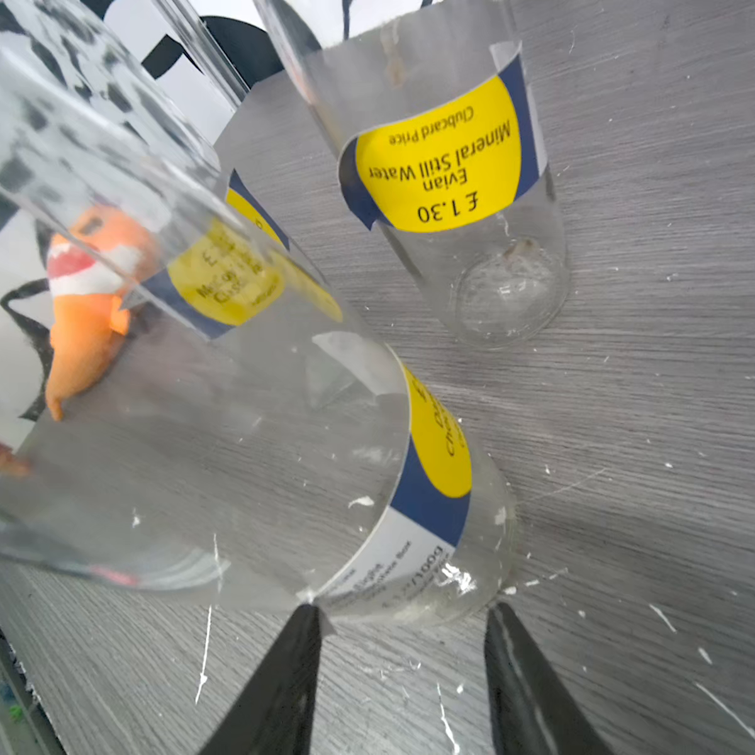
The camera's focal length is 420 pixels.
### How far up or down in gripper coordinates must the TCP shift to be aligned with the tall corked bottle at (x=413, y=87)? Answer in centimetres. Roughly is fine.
In the gripper's own frame, the vertical correction needed to align with the tall corked bottle at (x=413, y=87) is 10 centimetres up.

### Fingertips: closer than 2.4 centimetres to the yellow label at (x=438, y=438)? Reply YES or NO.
NO

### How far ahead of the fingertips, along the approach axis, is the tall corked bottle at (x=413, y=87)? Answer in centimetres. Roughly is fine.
The tall corked bottle at (x=413, y=87) lies ahead of the gripper tips, along the gripper axis, by 7 centimetres.

